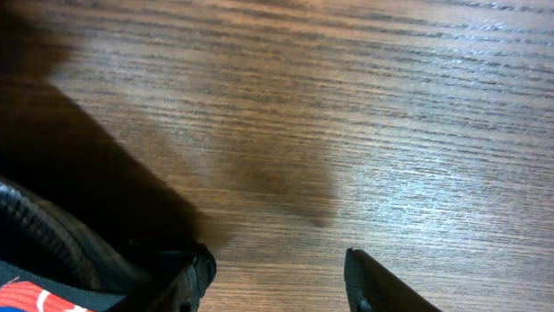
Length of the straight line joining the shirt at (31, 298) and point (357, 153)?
0.123 m.

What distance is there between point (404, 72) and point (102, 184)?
0.096 m.

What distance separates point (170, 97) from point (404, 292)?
0.075 m.

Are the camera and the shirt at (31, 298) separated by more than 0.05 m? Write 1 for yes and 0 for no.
1

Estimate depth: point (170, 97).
0.079 m.

